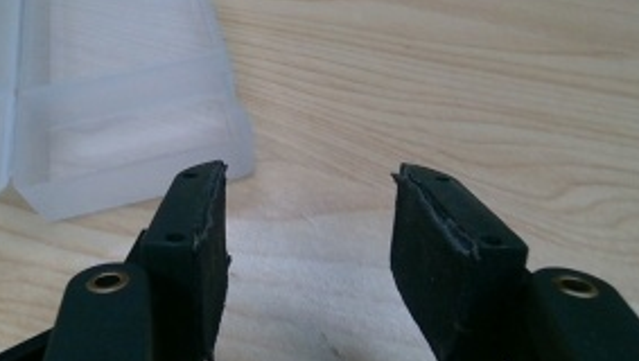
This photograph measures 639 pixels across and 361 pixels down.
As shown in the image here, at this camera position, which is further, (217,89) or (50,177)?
(217,89)

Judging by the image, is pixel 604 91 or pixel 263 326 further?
pixel 604 91

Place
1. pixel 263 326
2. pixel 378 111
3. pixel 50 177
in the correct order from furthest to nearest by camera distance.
pixel 378 111, pixel 50 177, pixel 263 326

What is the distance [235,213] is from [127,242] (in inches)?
1.36

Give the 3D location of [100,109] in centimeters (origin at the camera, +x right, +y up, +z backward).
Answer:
(-8.1, 2.6, -17.4)

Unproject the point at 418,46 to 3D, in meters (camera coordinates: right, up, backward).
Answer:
(0.039, 0.054, -0.202)

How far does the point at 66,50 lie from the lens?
0.20m

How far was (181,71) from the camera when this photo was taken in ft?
0.61

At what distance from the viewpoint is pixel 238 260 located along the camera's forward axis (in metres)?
0.14

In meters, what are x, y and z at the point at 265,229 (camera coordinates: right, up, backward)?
(-0.017, -0.015, -0.150)

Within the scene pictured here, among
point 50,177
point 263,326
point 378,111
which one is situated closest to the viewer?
point 263,326

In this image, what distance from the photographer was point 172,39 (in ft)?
0.66

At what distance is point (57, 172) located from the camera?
0.521 ft

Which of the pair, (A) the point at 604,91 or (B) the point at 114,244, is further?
(A) the point at 604,91

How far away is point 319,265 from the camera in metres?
0.14

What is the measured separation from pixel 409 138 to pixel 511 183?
0.116 feet

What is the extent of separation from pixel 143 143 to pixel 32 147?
39 mm

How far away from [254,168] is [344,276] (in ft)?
0.16

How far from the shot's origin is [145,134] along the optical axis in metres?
0.17

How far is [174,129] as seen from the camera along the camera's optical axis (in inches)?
6.77

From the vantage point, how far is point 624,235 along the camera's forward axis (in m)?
0.15

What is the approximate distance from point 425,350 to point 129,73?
14.1 centimetres

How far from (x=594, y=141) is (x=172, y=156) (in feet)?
0.47
